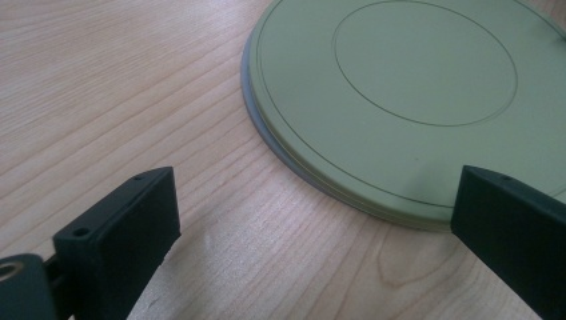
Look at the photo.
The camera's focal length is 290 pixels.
The estimated distance from the surface at <264, 32> to the plate @ <401, 100> is 0.073 meters.
The plate @ <401, 100> sits 0.124 meters from the camera.
The surface at <263, 243> appears at a camera distance of 0.108 meters.
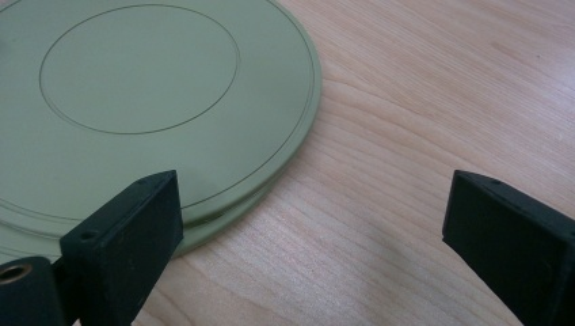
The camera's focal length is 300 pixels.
The estimated distance from the surface at <194, 251> to the plate @ <143, 95> is 0.062 meters.
The plate @ <143, 95> sits 0.110 meters from the camera.
The surface at <446, 258> appears at a camera distance of 0.118 meters.
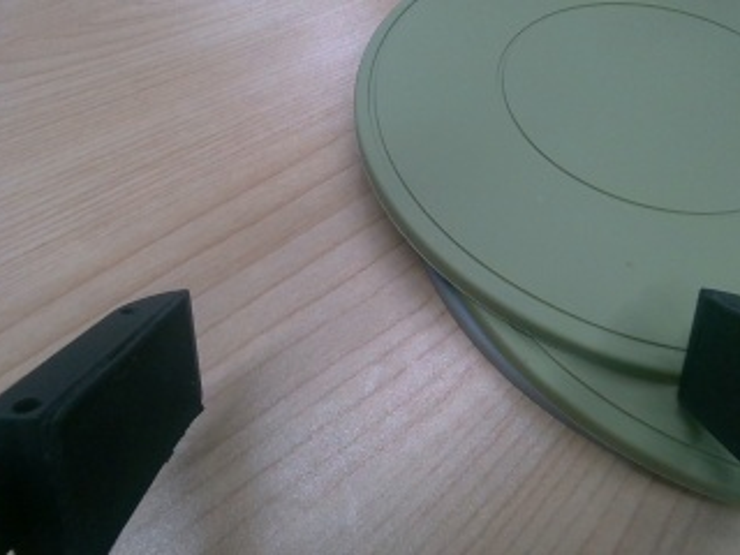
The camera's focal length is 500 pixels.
The estimated distance from the top plate @ <634, 163> to the surface at <375, 211> is 0.064 meters.
The top plate @ <634, 163> sits 0.114 meters from the camera.
The surface at <204, 283> appears at a camera distance of 0.124 meters.
